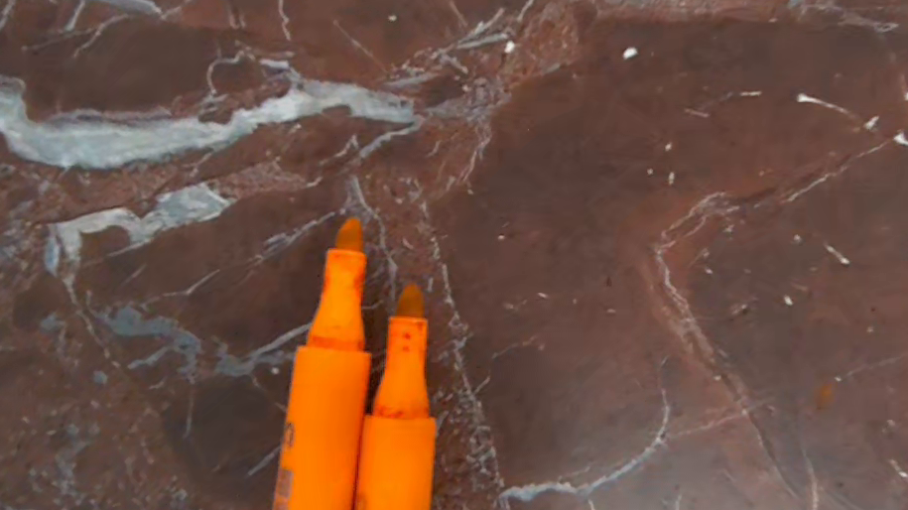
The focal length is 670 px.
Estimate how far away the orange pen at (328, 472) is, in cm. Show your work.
True size ≈ 1.5 cm
Edges: (279, 465), (355, 477)
Size in pixels = √((355 - 279)² + (477 - 465)²) = 77 px
Distance = focal length · true size / size in pixels = 670 · 1.5 / 77 = 13.1 cm
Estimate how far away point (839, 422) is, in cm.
16.8
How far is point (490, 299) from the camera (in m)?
0.16
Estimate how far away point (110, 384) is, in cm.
13.9
